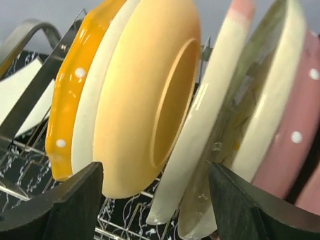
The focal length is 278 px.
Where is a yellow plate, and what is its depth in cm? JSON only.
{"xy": [141, 95], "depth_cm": 17.8}
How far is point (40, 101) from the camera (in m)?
0.756
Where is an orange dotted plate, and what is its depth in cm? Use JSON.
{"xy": [74, 80], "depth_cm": 18.7}
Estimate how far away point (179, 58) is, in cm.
20.8
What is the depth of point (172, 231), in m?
0.597
